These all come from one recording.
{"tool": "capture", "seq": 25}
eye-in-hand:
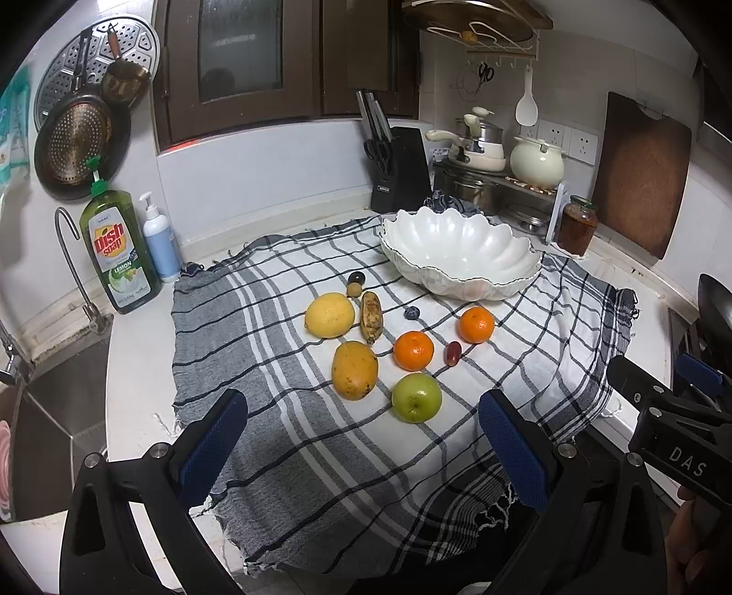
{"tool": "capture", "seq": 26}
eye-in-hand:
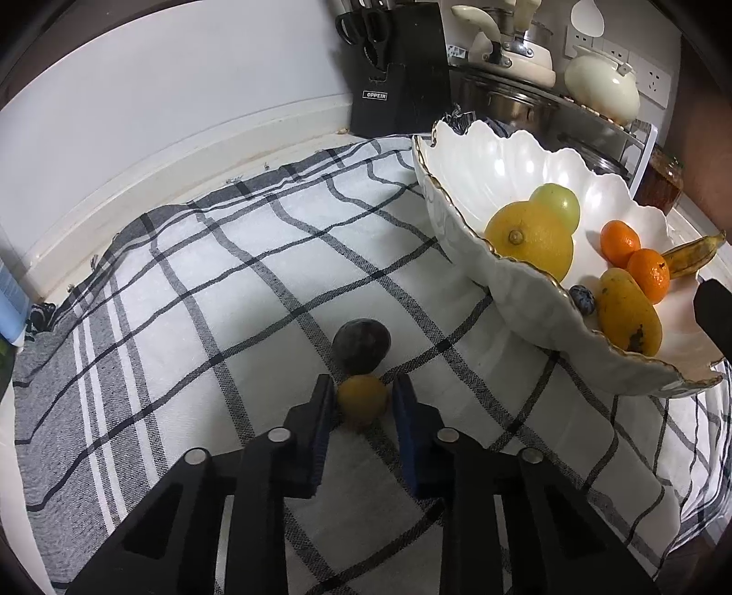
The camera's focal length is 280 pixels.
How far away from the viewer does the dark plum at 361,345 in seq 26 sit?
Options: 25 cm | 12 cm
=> 12 cm
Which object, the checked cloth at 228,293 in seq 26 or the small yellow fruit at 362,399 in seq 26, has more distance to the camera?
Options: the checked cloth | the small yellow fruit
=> the checked cloth
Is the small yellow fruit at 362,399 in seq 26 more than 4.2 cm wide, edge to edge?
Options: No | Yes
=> No
